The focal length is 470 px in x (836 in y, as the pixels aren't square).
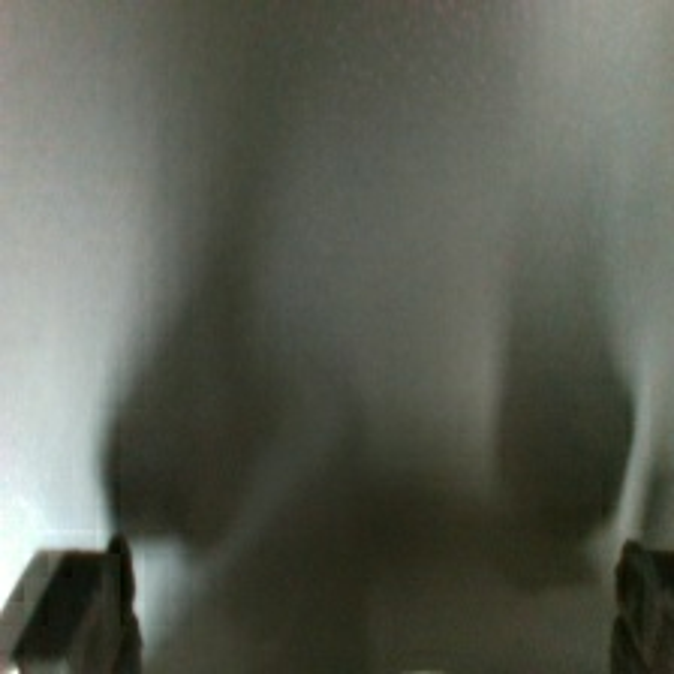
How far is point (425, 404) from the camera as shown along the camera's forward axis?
94 millimetres

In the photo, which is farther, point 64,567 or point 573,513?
point 573,513

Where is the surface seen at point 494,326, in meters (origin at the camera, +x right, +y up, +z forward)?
(0.029, 0.001, 0.090)

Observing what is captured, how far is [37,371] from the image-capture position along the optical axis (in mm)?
89

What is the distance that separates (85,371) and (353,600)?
0.197 ft

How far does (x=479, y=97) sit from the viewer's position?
81 mm

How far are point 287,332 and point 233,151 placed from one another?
2.1 cm

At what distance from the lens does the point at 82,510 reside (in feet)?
0.316

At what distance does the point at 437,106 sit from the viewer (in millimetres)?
81

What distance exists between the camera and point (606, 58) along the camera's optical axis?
0.265 feet

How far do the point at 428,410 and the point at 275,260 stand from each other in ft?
0.113

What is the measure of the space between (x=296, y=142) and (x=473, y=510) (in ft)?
0.184

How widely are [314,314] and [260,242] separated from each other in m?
0.012

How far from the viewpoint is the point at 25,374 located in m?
0.089

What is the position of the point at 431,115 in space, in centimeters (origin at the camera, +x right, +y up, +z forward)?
(1.5, 2.1, 8.2)

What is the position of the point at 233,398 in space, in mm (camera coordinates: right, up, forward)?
(-21, -7, 92)

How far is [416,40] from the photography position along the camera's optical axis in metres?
0.079

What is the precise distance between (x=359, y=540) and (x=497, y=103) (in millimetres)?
55

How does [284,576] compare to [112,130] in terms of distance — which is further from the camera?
[284,576]

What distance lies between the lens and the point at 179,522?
98 millimetres
